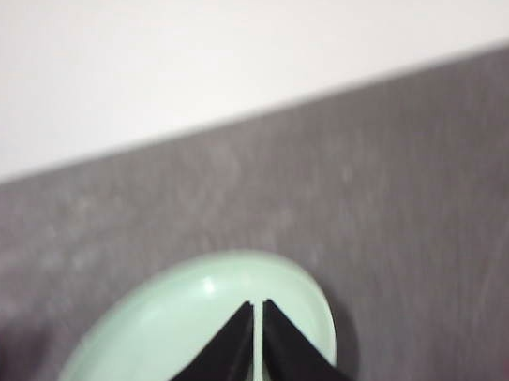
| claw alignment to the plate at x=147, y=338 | 8.7cm to the left / 14.4cm down |
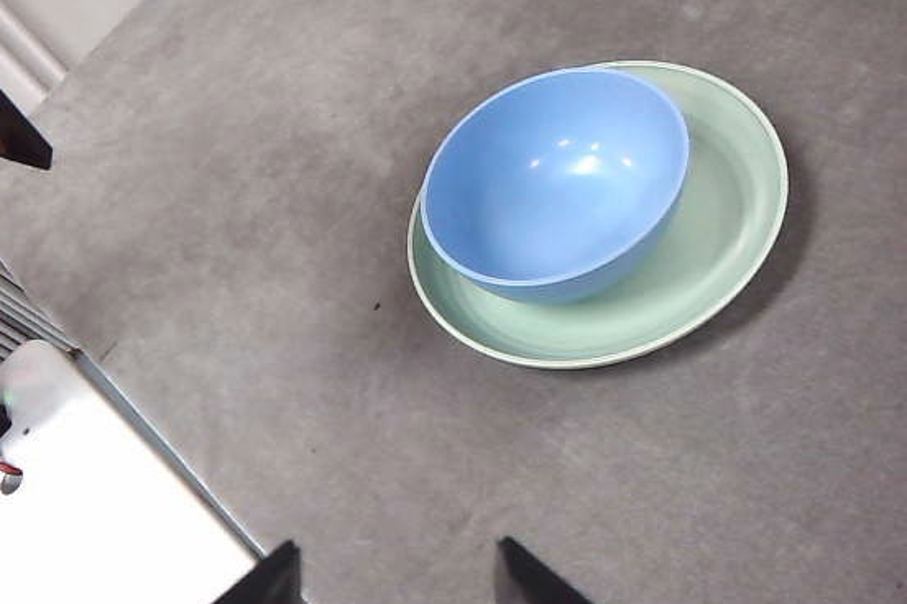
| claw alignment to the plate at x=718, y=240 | 16.6cm to the right / 0.4cm up |
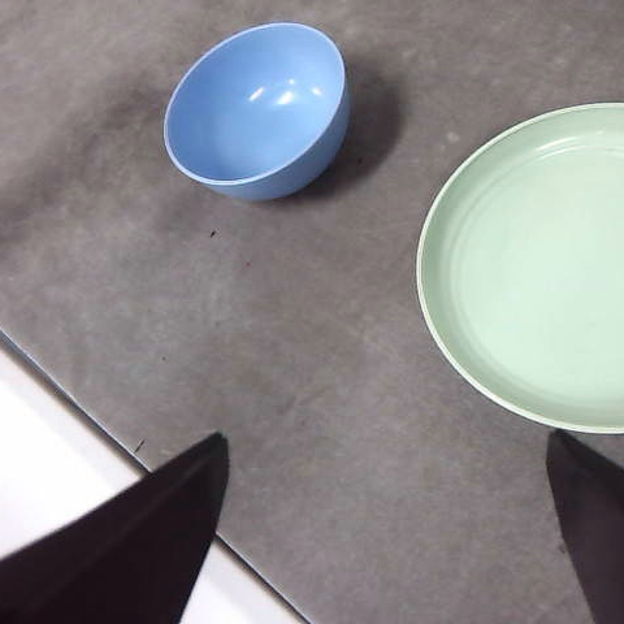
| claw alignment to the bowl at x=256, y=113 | 10.0cm to the left / 5.0cm up |
